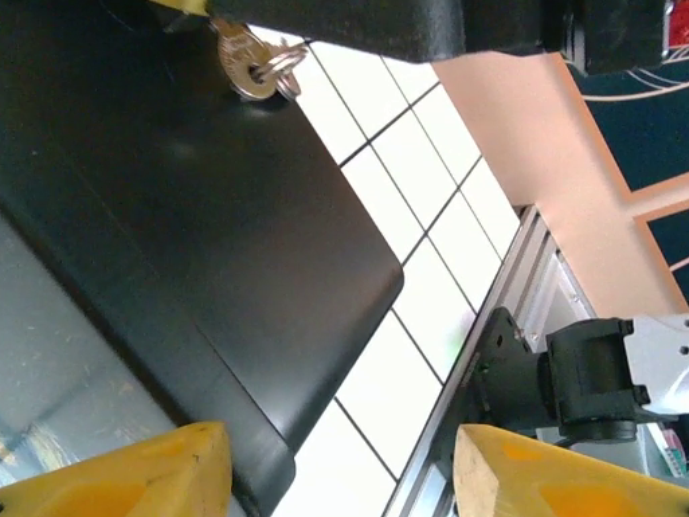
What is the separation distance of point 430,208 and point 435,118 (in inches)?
4.85

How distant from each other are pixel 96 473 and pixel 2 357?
2.22 inches

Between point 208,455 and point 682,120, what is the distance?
0.660 m

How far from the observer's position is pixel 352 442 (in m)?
0.361

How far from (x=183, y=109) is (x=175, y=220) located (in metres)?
0.027

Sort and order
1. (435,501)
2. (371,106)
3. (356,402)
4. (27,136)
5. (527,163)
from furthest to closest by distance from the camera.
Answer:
(527,163)
(371,106)
(435,501)
(356,402)
(27,136)

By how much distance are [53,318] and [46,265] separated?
0.012m

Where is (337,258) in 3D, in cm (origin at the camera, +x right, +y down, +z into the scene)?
(-0.2, 0.0, 13.8)

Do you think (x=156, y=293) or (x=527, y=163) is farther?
(x=527, y=163)

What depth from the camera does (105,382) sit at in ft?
0.318

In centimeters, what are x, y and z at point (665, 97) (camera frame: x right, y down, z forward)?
(34.9, -17.5, 57.7)

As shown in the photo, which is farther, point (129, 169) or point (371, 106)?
point (371, 106)

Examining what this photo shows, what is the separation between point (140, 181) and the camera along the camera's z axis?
10.2cm

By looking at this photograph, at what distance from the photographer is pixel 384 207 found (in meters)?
0.466

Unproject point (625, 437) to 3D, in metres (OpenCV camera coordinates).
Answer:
(0.200, 0.128, 0.381)

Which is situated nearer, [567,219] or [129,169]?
[129,169]

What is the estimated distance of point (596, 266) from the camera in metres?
0.714

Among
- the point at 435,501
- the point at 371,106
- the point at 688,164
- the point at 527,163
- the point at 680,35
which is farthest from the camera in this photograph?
the point at 527,163

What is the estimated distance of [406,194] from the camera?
495mm

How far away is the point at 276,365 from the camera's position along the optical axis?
0.112m

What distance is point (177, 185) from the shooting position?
0.354 ft

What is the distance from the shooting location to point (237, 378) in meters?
0.104
